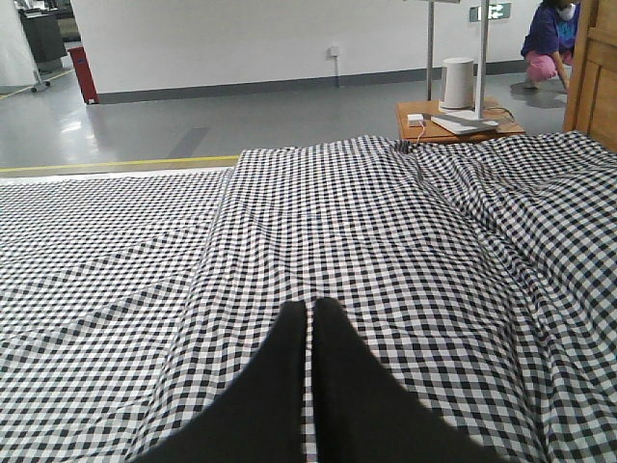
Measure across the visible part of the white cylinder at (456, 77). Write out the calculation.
Real size ≈ 18.8 cm
Edge pixels: (456, 58), (456, 109)
Size in pixels = 109 - 58 = 51 px
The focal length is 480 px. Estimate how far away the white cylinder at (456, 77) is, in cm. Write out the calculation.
Distance from the camera = focal length * real size / size in pixels = 480 * 18.8 / 51 = 176.9 cm
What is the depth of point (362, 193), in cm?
106.5
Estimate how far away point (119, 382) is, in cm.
74.3
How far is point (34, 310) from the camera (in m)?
0.936
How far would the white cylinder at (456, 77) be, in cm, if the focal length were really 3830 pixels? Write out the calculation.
Distance from the camera = focal length * real size / size in pixels = 3830 * 18.8 / 51 = 1411.8 cm
